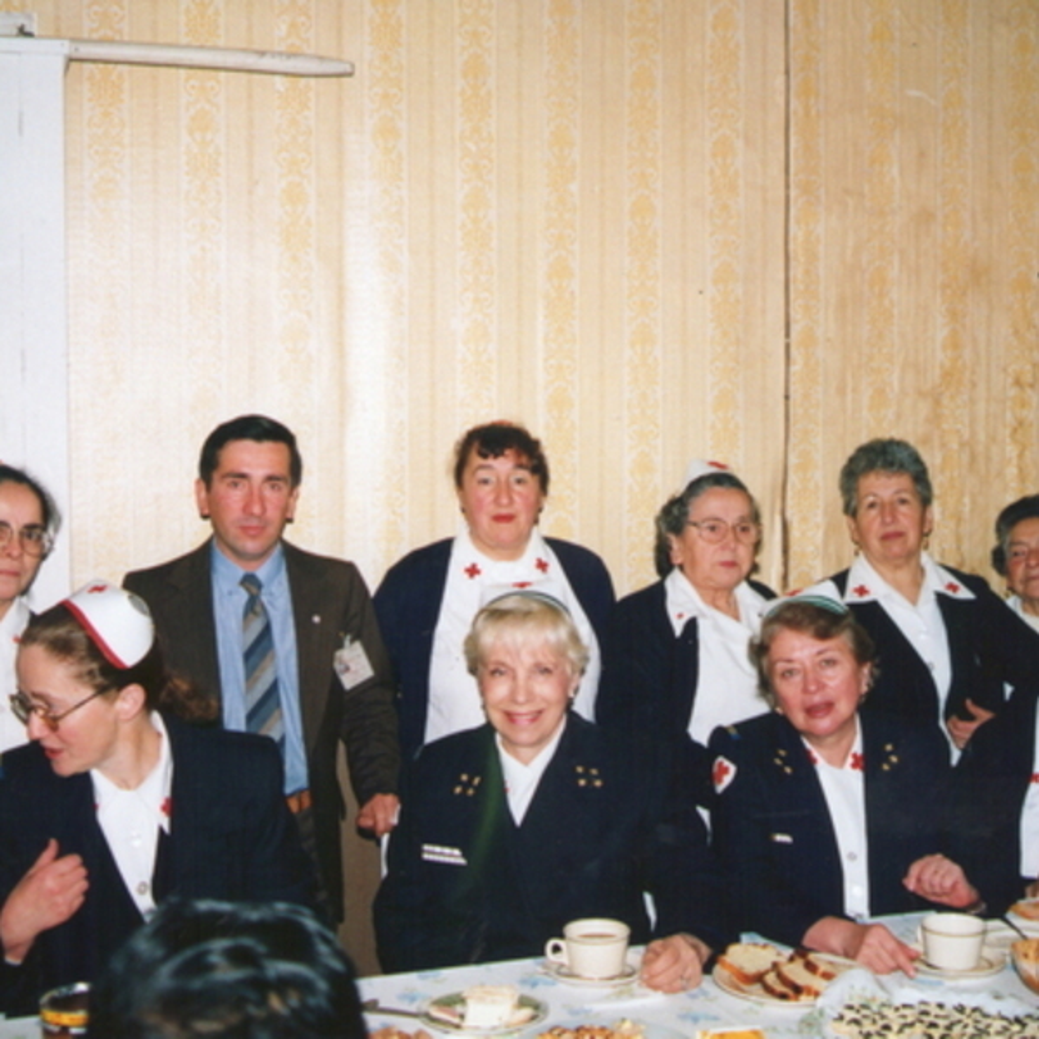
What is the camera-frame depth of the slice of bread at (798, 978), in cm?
185.9
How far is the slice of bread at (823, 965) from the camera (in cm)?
190.2
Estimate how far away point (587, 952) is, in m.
1.913
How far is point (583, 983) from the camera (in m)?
1.911
